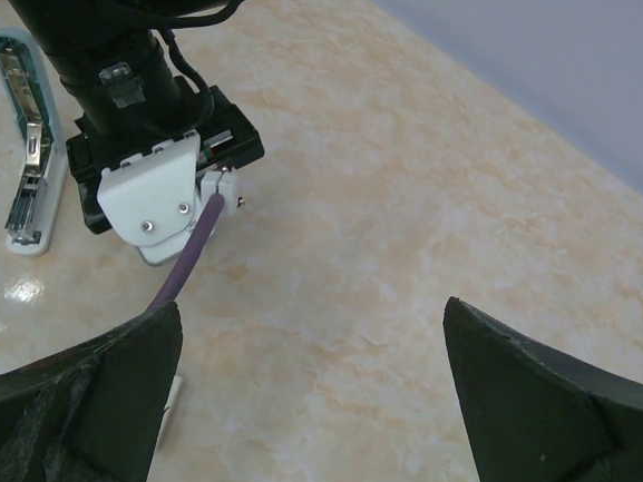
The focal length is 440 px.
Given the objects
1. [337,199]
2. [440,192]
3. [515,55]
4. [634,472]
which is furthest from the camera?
[515,55]

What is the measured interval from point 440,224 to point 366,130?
0.138 m

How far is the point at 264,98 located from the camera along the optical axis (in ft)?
1.612

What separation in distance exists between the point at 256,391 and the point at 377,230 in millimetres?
196

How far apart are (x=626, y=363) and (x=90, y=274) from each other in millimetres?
527

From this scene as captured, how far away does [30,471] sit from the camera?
7.0cm

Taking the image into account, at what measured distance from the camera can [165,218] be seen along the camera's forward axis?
0.224 m

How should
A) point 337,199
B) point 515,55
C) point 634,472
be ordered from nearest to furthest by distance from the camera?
1. point 634,472
2. point 337,199
3. point 515,55

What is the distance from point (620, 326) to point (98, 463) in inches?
20.70

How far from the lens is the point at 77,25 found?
211mm

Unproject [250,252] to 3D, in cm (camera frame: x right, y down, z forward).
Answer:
(-6.6, 1.0, 40.6)

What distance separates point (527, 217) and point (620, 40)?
219 mm

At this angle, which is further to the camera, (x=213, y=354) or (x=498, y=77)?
(x=498, y=77)

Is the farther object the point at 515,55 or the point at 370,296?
the point at 515,55

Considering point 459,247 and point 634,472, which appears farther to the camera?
point 459,247

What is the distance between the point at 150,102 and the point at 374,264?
255mm

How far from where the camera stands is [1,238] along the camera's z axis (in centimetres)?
36.3

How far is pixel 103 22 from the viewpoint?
0.213 metres

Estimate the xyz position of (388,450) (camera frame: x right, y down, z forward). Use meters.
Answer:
(0.055, 0.174, 0.355)

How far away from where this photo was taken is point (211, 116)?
27.5cm

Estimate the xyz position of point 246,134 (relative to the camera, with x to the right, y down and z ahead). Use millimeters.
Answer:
(-46, -66, 274)

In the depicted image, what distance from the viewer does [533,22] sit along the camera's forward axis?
1.716 ft

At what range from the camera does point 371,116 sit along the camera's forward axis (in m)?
0.515
